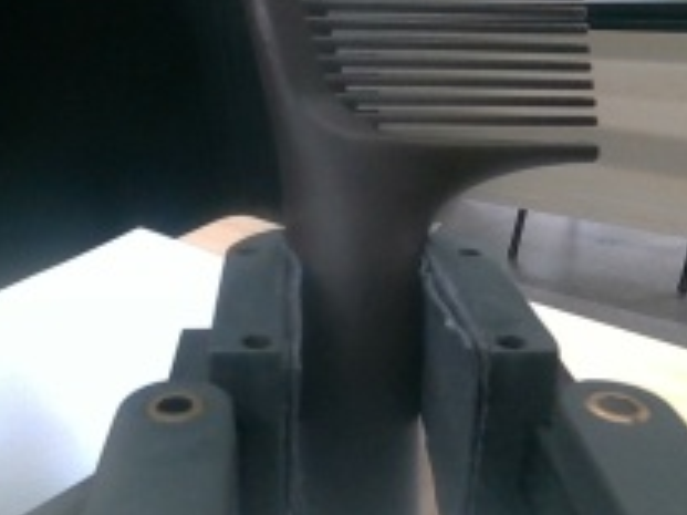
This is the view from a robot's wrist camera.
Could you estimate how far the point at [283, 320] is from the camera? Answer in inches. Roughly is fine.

It's about 3 inches away.

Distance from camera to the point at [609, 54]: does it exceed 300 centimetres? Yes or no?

no

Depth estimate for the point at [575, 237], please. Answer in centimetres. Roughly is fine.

Around 208 centimetres.

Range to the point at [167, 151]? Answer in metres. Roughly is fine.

I'd estimate 1.46 metres.

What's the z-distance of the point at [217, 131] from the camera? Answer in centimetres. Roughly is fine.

Maybe 142 centimetres.

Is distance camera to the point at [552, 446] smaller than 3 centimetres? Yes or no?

no

